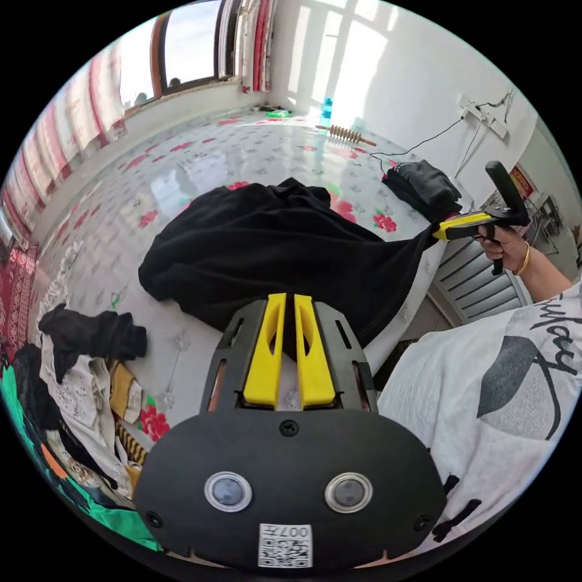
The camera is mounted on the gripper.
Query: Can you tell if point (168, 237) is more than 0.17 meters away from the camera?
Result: yes
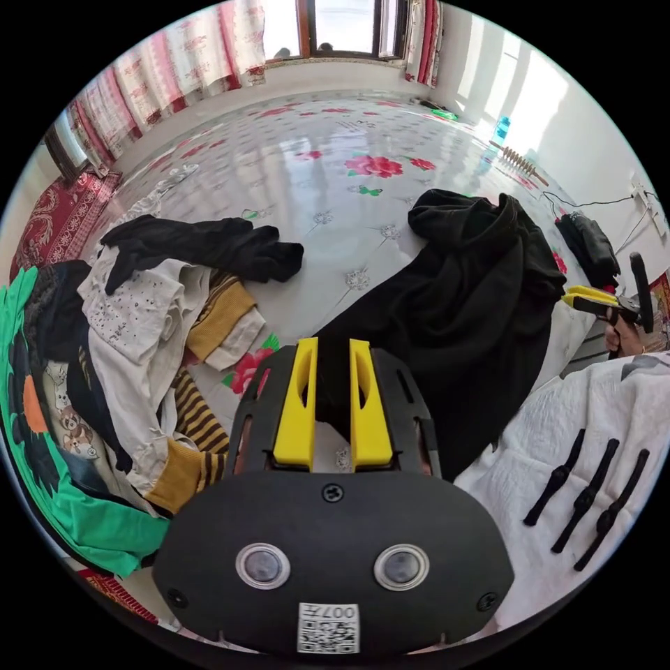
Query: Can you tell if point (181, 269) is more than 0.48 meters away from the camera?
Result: no
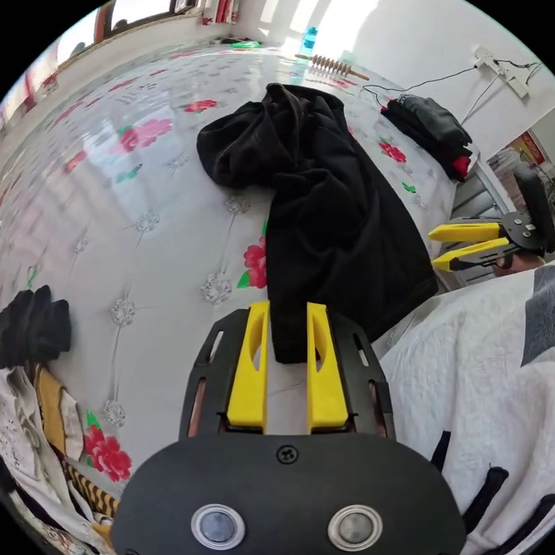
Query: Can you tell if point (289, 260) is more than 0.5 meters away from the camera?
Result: no
